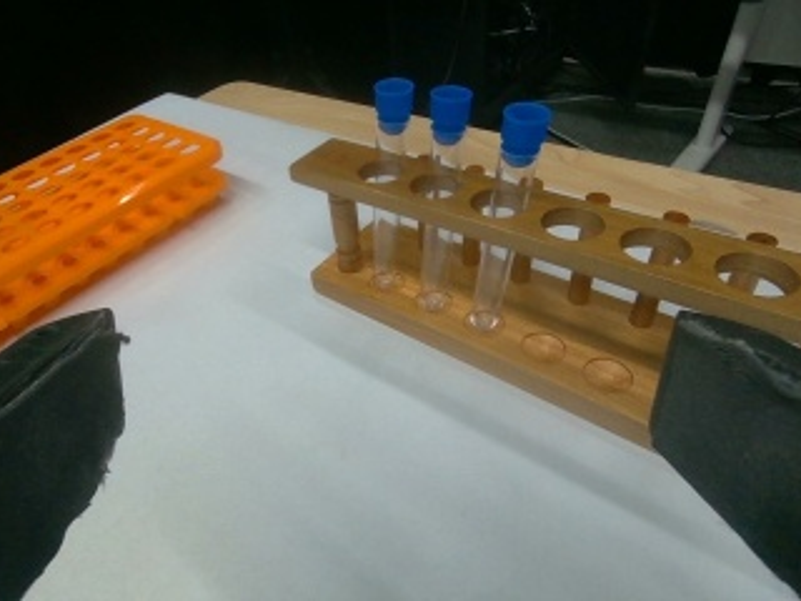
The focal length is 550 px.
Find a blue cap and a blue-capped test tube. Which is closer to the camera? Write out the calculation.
Blue cap: at (449, 96), depth: about 22.1 cm
Blue-capped test tube: at (526, 116), depth: about 19.9 cm
Depths: 19.9 < 22.1
Closer: blue-capped test tube
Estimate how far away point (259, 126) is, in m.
0.522
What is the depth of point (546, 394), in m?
0.246
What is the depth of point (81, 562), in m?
0.224
